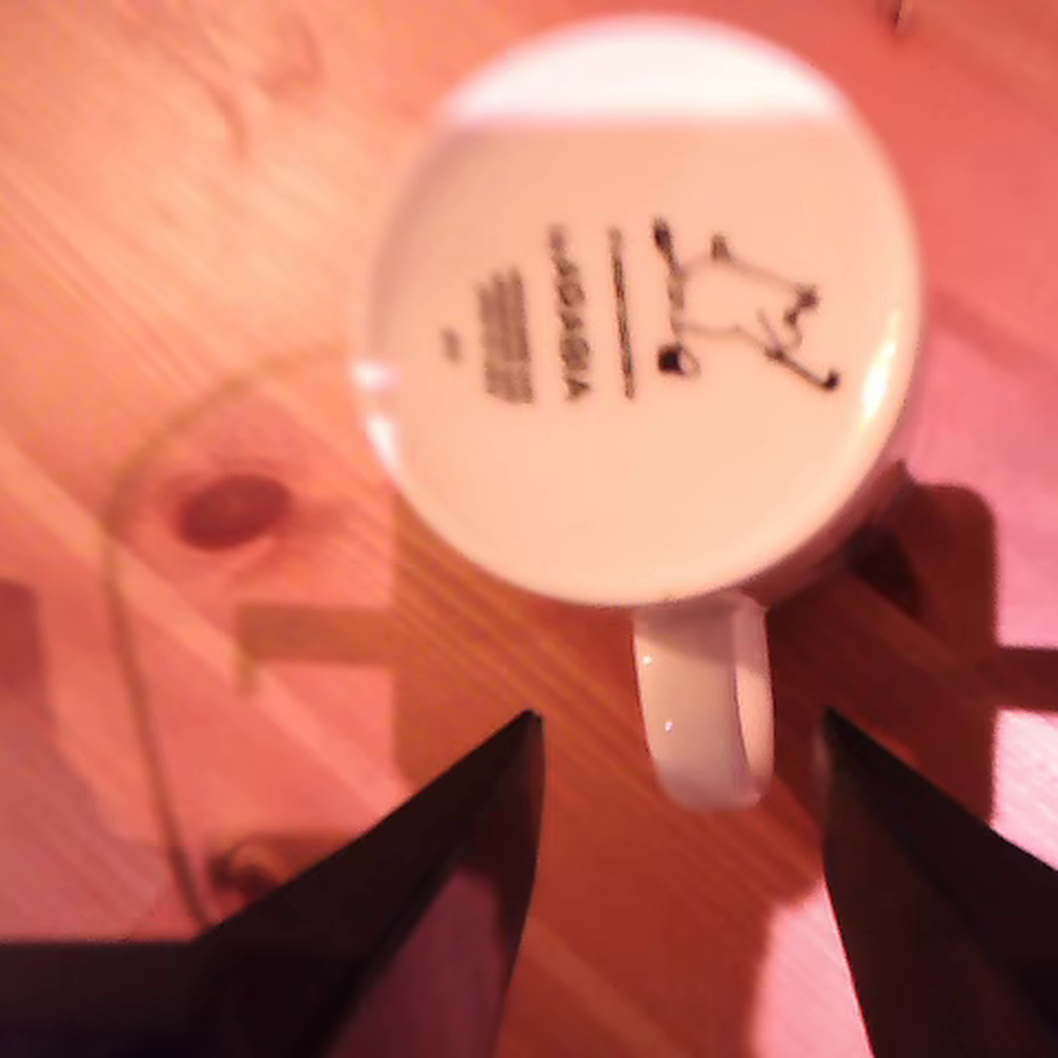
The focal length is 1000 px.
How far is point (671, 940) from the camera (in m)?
0.197
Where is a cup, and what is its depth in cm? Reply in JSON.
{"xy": [640, 307], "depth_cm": 12.3}
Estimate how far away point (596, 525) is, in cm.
12.2
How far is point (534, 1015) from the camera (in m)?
0.202
